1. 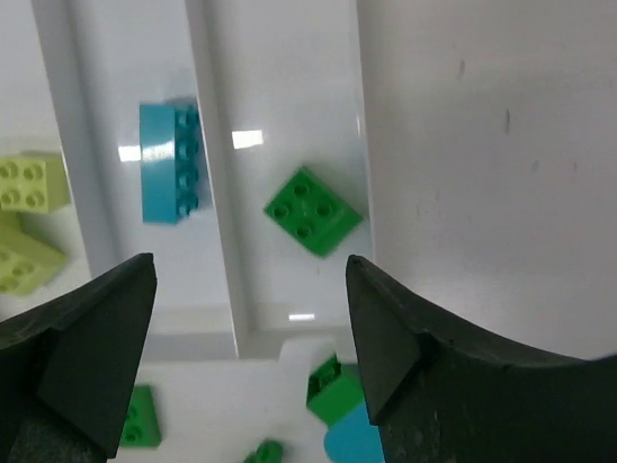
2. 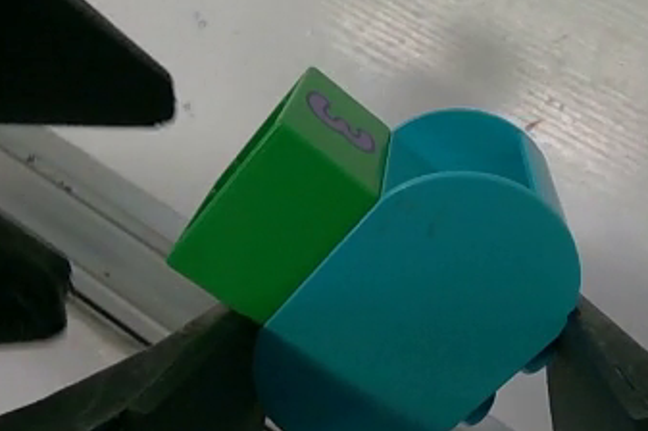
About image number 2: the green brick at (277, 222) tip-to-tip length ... 4.1 cm
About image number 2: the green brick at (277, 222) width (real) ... 2.0 cm
